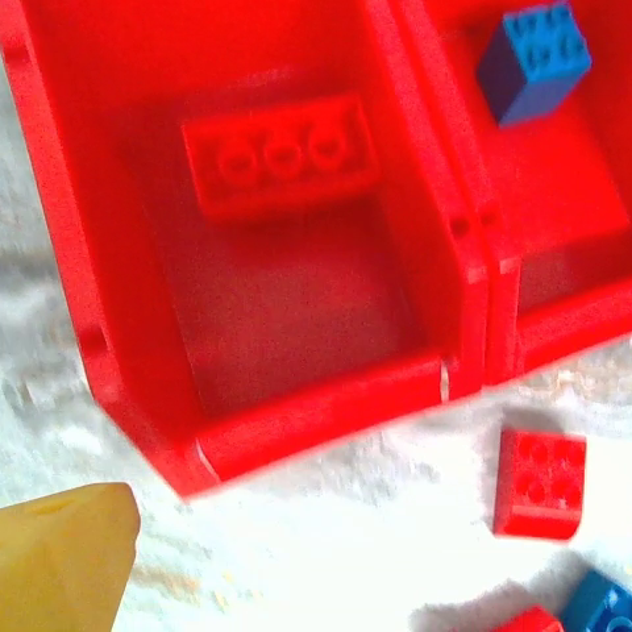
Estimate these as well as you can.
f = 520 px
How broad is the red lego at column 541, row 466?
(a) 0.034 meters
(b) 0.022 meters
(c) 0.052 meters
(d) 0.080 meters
a
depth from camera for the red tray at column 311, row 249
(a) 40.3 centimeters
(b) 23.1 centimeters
b
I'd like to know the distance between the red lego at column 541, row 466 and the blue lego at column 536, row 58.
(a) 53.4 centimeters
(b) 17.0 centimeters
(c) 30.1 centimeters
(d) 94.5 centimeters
b
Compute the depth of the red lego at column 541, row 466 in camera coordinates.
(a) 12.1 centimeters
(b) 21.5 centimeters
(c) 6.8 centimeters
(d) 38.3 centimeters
b
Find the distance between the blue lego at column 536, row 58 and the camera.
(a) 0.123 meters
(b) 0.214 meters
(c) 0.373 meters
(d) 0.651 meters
b
